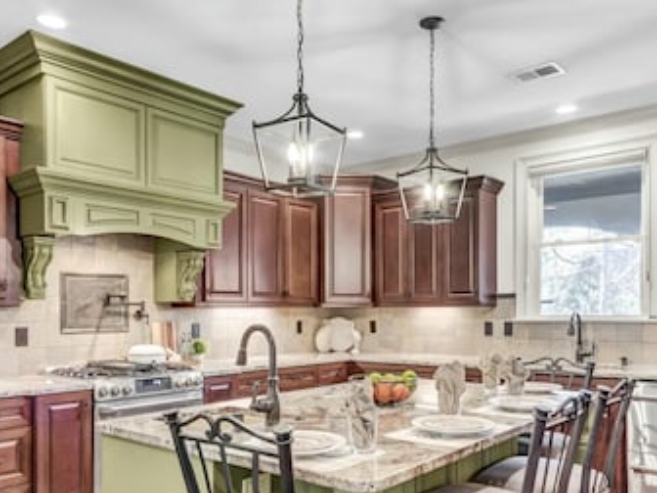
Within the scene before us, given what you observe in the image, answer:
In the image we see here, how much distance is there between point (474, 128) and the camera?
16.8ft

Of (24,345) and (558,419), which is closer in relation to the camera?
(558,419)

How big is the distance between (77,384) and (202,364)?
3.93 ft

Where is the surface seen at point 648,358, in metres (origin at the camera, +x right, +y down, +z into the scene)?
(2.32, 0.82, 4.37)

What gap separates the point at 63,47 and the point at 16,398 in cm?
193

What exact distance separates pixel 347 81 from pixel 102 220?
1777 millimetres

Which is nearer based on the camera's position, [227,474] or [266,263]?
[227,474]

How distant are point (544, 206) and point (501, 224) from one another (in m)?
0.37

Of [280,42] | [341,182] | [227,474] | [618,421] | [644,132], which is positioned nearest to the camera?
[227,474]

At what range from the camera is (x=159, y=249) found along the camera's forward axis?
4681mm

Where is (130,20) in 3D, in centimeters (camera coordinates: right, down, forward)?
(-101, -115, 339)

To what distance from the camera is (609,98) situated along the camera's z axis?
14.4 ft

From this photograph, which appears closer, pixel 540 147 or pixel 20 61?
pixel 20 61

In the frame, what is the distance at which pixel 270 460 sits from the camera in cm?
162

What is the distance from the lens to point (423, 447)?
71.0 inches

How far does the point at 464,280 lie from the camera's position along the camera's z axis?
5.14 m

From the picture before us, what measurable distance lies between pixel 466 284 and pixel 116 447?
11.7ft

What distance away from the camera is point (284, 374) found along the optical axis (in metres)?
4.82

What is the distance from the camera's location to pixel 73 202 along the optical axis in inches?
147

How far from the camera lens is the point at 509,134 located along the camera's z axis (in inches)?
206

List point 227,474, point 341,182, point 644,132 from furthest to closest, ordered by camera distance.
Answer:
point 341,182
point 644,132
point 227,474

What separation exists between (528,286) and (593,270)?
517 mm

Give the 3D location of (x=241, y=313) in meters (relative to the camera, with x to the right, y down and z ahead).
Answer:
(-0.73, 0.58, 5.31)
